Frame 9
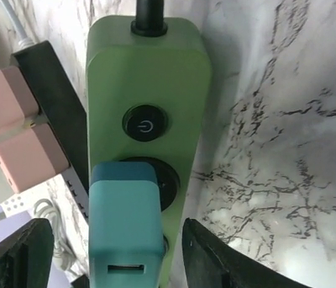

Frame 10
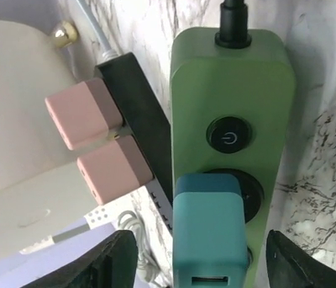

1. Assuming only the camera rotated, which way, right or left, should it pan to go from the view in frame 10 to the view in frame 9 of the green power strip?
Right.
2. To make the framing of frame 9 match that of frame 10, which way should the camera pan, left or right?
Left.
